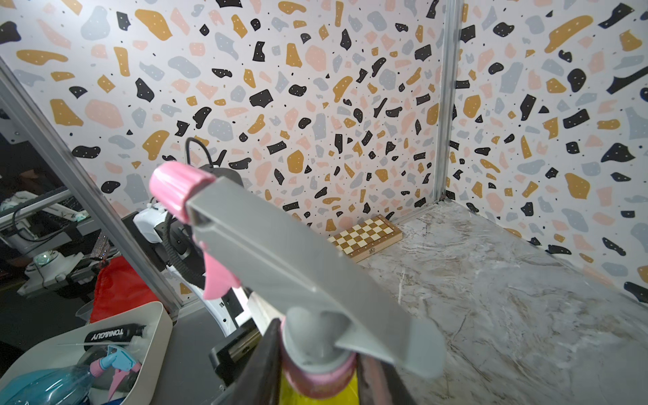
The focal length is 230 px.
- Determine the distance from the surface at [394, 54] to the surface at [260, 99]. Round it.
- The distance is about 41 centimeters.
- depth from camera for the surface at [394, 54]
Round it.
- Maybe 66 centimeters.
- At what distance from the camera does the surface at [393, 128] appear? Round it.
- Looks like 75 centimeters.
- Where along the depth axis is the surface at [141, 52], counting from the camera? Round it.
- I'd say 47 centimeters.
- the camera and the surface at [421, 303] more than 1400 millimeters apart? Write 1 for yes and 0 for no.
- 0
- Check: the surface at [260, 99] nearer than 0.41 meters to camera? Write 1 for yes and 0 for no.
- 0
